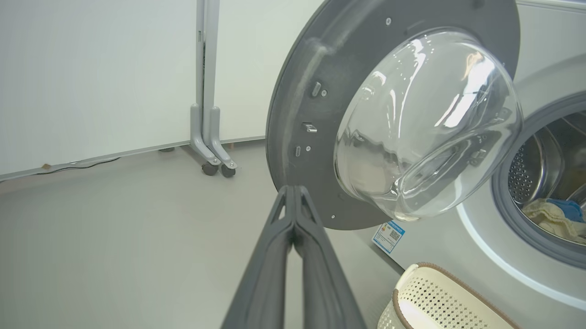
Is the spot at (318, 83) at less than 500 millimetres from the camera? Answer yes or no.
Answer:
yes
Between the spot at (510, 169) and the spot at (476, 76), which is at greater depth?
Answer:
the spot at (510, 169)
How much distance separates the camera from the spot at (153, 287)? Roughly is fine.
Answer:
515 millimetres
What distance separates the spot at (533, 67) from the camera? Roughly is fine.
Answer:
376 millimetres
